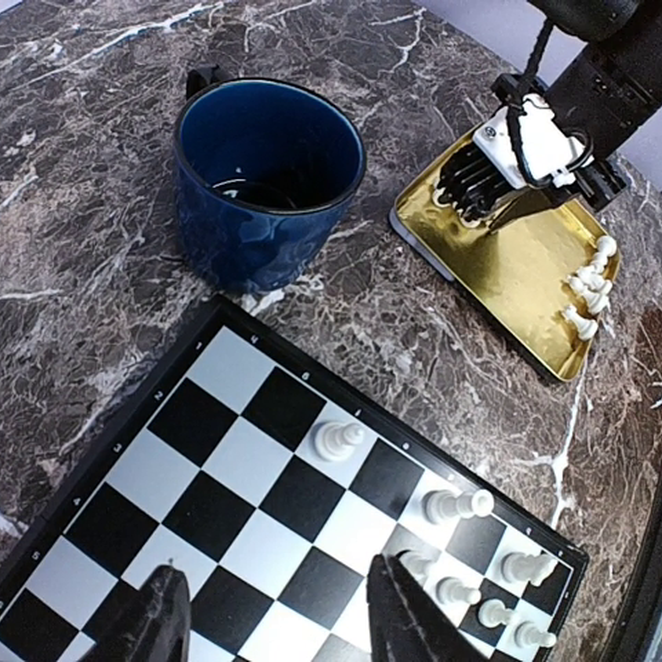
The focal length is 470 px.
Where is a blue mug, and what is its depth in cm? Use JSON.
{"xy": [269, 155], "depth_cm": 26.0}
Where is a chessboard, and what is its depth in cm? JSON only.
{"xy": [207, 479], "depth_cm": 20.9}
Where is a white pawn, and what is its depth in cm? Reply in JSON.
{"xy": [443, 506], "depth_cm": 21.3}
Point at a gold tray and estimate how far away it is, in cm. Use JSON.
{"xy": [515, 269], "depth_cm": 31.1}
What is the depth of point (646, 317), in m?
0.333
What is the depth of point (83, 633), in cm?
17.1
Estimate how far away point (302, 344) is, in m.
0.261
